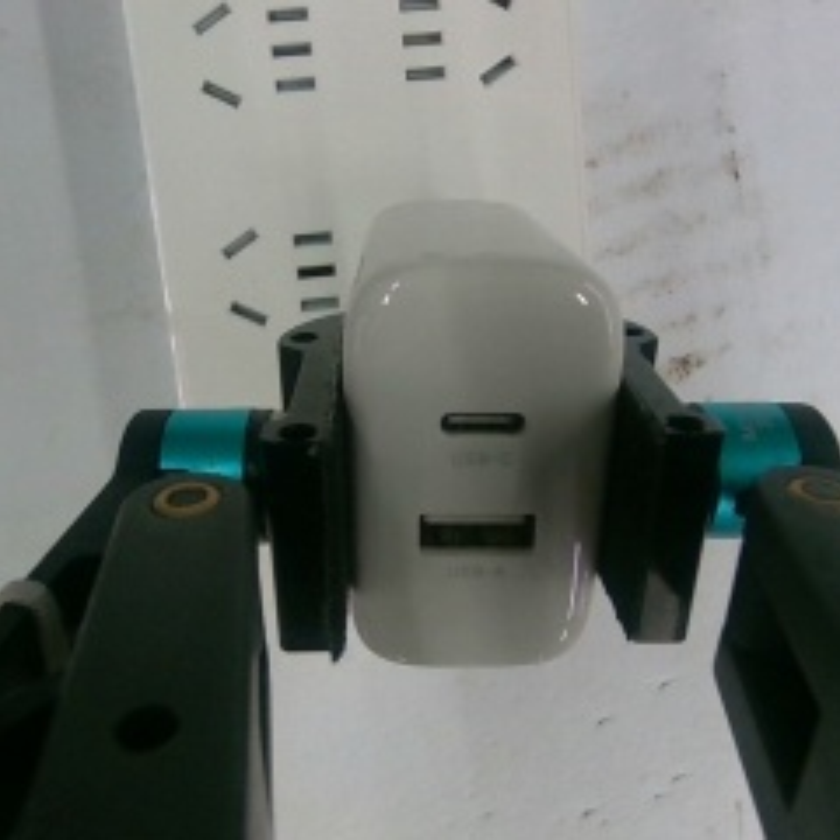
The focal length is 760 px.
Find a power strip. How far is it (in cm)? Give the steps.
Position in the image: (334, 110)
Edge pixels: (156, 204), (579, 186)
Size in pixels = sqrt((579 - 156)^2 + (204 - 186)^2) = 423 px
True size ≈ 8.4 cm
Depth = focal length * true size / size in pixels = 760 * 8.4 / 423 = 15.1 cm
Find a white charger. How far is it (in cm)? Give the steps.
Position in the image: (484, 320)
Edge pixels: (351, 432), (610, 432)
Size in pixels = 610 - 351 = 259 px
True size ≈ 3.1 cm
Depth = focal length * true size / size in pixels = 760 * 3.1 / 259 = 9.1 cm
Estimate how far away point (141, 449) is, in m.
0.084
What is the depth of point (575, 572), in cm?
9.6
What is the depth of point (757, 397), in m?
0.193
